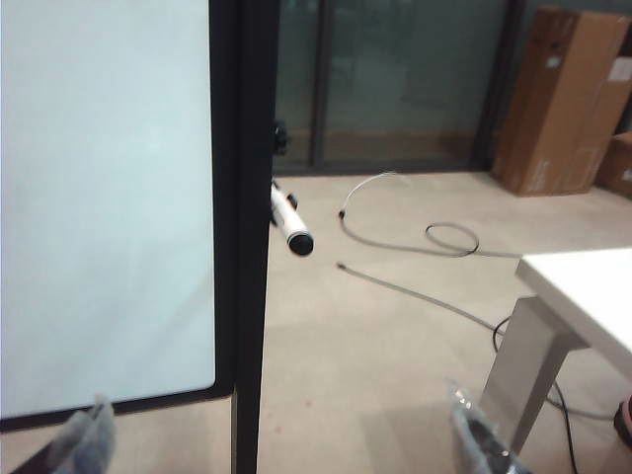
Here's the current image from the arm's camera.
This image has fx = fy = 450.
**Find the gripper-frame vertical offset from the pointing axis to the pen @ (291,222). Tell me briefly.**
Move 5.6 cm down.

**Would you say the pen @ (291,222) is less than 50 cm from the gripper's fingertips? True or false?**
true

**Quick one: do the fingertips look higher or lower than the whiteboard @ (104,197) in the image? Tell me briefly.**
The fingertips are lower in the image.

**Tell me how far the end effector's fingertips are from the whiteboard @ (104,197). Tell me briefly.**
approx 22.5 cm

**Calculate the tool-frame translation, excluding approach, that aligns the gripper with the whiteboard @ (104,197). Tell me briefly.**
The gripper should go 12.7 cm left and 4.2 cm down.

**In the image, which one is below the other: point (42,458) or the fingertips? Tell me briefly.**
Point (42,458) appears below the fingertips in the image.

